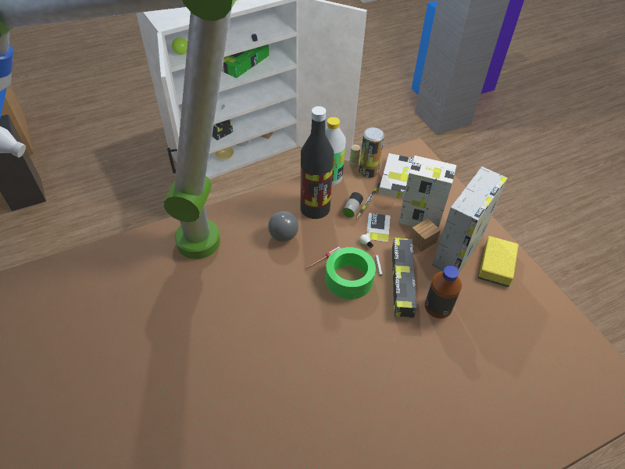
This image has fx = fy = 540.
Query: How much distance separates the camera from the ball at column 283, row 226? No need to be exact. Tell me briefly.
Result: Maybe 1.2m.
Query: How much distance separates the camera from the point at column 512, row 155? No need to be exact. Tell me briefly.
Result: Maybe 2.6m.
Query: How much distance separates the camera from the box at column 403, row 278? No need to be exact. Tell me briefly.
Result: Maybe 1.2m.
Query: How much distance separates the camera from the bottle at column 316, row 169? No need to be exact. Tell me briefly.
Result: Maybe 1.2m.
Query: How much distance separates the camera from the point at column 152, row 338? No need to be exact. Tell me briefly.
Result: Maybe 1.1m.
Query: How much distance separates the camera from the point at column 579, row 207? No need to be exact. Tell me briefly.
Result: Maybe 2.3m.
